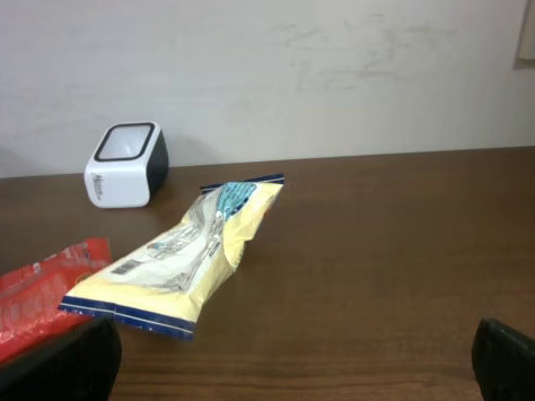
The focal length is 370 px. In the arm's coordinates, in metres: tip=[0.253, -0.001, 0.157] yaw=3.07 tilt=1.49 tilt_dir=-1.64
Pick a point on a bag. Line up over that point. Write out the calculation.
Bag: at (0, 316)
Where the gripper would land: below the picture
Offset right in the picture: about -0.256 m
Offset up in the picture: about 0.151 m
Picture right, in the arm's axes = (cos(yaw), sin(yaw)) = (cos(3.07), sin(3.07)) = (-0.997, 0.072)
Picture up, in the arm's axes = (-sin(yaw), cos(yaw)) = (-0.072, -0.997)
Move = offset right * picture right + offset up * picture up = -0.256 * (-0.997, 0.072) + 0.151 * (-0.072, -0.997) = (0.244, -0.169) m
Goal = tip + move = (0.253, -0.001) + (0.244, -0.169) = (0.497, -0.170) m
Distance to move = sqrt(0.244^2 + (-0.169)^2) = 0.297 m
Lined up before moving (within 0.02 m)? 0.297 >= 0.02, so no
